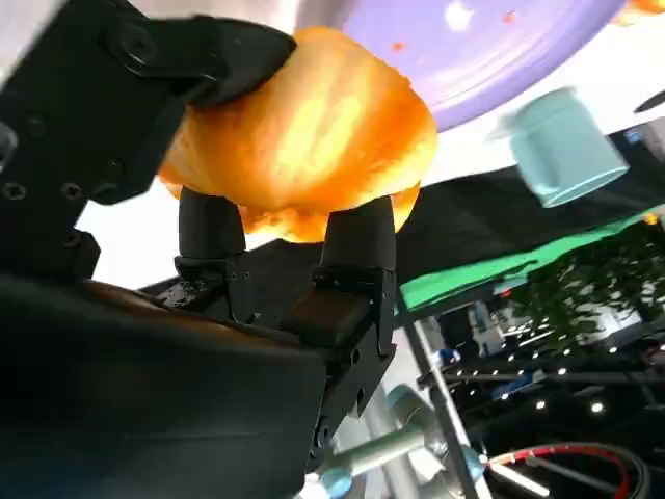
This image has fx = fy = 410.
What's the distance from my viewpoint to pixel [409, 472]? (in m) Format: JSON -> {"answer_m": 1.56}
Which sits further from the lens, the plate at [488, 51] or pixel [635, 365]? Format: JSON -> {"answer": "pixel [635, 365]"}
